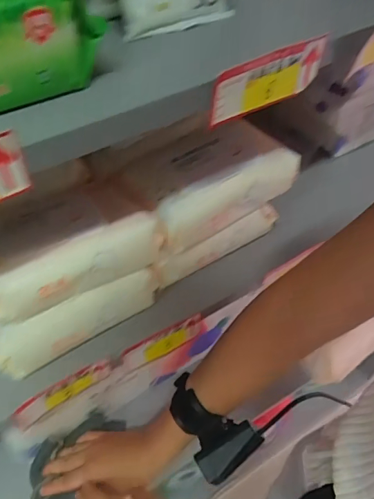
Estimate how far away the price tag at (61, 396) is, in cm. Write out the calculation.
Edges: (12, 424), (115, 361)
Actual span: about 10.8 cm
Span in the image = sqrt((115 - 12)^2 + (424 - 361)^2) = 121 px
Focal length: about 430 px
Depth = focal length * actual span / span in the image = 430 * 10.8 / 121 = 38.4 cm
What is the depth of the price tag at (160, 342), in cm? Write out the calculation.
Edges: (119, 364), (200, 323)
Actual span: about 8.9 cm
Span in the image = sqrt((200 - 119)^2 + (364 - 323)^2) = 91 px
Depth = focal length * actual span / span in the image = 430 * 8.9 / 91 = 42.1 cm
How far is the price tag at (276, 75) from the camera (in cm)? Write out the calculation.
Edges: (209, 126), (327, 35)
Actual span: about 9.6 cm
Span in the image = sqrt((327 - 209)^2 + (126 - 35)^2) = 149 px
Depth = focal length * actual span / span in the image = 430 * 9.6 / 149 = 27.7 cm
